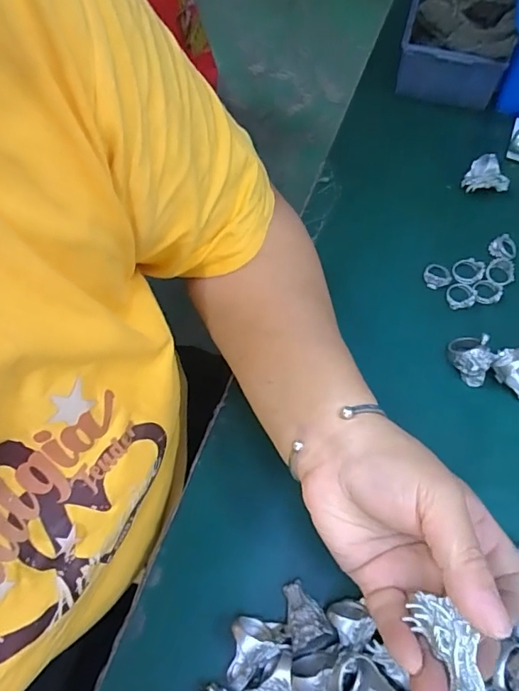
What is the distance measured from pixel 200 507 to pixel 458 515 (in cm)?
17.9

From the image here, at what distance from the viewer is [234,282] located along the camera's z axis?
0.987 ft

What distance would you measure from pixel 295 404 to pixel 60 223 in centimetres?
13.8

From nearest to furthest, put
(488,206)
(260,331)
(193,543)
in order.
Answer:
(260,331) → (193,543) → (488,206)

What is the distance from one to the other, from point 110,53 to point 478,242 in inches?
12.62

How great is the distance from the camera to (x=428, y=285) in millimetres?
388

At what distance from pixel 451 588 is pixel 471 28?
484 millimetres

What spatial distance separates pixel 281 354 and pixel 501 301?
8.43 inches

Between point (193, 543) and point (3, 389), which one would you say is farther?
point (193, 543)

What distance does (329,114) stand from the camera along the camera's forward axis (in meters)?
1.550

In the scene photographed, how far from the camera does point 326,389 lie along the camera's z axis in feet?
0.824

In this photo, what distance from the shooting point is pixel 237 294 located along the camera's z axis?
0.975ft

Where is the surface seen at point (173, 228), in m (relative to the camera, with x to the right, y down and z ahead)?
(-0.041, -0.057, 0.246)

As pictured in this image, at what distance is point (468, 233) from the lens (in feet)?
1.331

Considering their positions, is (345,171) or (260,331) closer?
(260,331)

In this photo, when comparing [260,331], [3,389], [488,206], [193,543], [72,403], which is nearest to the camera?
[3,389]

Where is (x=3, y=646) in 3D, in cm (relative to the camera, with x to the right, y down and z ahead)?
(-11.4, 13.5, 22.0)

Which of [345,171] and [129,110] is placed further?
[345,171]

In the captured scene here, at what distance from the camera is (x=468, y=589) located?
0.181m

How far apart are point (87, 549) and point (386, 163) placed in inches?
15.48

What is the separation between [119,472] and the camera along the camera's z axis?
252mm

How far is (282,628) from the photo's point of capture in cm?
28.0

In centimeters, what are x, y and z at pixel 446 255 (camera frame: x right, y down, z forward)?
(15.5, -7.4, 39.6)
